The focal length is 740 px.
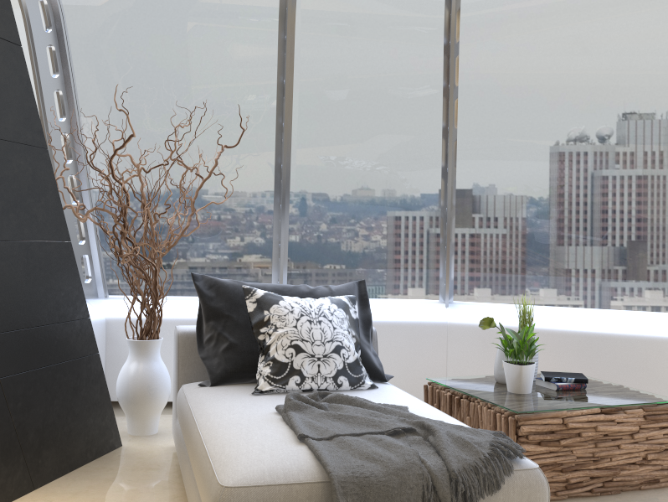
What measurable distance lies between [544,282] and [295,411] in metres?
3.02

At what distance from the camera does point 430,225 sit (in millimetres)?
5648

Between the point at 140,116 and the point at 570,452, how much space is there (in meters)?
3.55

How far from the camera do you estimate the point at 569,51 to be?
4.93 meters

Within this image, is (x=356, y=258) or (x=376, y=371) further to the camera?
(x=356, y=258)

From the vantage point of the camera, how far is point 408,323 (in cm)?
528

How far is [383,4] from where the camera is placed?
511cm

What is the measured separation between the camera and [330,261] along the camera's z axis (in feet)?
18.6

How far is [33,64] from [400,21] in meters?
2.50

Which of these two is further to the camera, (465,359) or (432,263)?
(432,263)

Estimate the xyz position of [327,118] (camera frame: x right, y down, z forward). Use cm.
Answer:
(-5, -96, 534)

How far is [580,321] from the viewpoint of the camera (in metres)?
5.03

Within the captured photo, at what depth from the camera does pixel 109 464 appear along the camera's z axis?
3.86m

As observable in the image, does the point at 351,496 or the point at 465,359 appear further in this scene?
the point at 465,359

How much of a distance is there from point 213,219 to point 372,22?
1823 mm

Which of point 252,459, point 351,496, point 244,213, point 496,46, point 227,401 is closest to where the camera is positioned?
point 351,496

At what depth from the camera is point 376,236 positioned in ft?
18.5

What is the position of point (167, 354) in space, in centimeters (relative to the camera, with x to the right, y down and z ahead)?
(-116, 72, 515)

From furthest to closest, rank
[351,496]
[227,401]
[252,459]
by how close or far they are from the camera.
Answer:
[227,401] > [252,459] > [351,496]

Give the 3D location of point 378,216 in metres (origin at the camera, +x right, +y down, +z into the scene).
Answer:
(0.34, -0.26, 5.59)

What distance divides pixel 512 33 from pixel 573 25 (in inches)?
15.6

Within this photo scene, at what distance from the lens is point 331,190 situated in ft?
18.1

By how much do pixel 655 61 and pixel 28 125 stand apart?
12.3 ft
